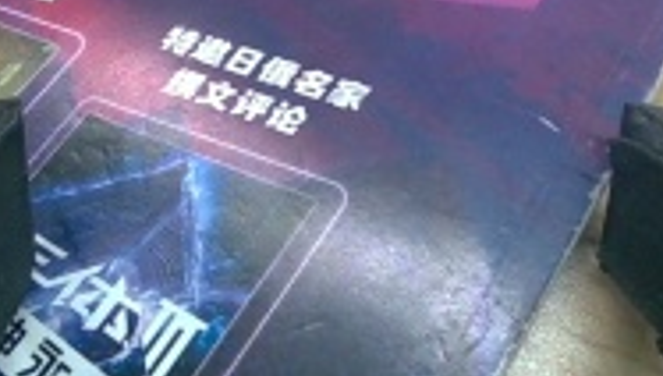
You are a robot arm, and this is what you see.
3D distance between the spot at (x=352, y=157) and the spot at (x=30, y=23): 2.2 in.
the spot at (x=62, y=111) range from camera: 4.2 in.
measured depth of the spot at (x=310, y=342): 3.7 in.
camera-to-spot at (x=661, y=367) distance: 4.0 in.
